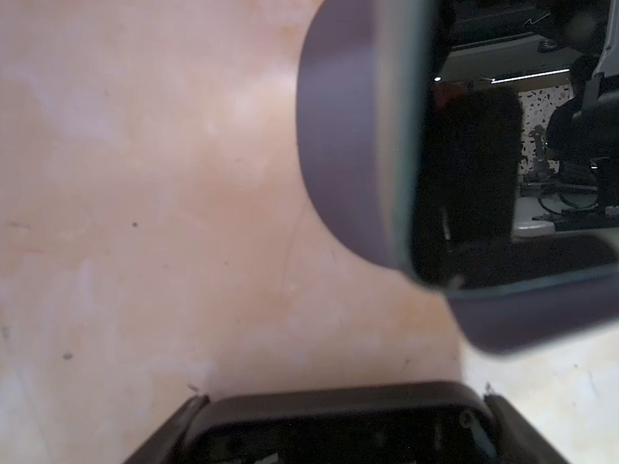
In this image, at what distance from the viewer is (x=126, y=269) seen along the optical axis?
97 millimetres

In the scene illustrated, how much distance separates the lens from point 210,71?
0.091 metres

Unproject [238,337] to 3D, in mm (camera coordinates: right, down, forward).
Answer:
(-19, 26, 100)

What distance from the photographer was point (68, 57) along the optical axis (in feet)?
0.295

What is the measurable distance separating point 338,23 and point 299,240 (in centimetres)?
5.5

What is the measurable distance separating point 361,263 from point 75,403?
0.082 m

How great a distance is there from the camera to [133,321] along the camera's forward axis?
9.8 centimetres

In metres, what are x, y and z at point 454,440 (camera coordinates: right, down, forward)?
(0.035, 0.047, 0.084)

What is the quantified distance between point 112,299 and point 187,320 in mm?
19

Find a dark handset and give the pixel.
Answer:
[340, 448]

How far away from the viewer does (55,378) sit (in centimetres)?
9.9

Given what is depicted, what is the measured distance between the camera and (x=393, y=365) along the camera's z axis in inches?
4.02

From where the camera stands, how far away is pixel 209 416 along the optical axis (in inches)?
3.55

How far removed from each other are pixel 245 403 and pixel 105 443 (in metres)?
0.039

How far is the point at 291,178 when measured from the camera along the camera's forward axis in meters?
0.095
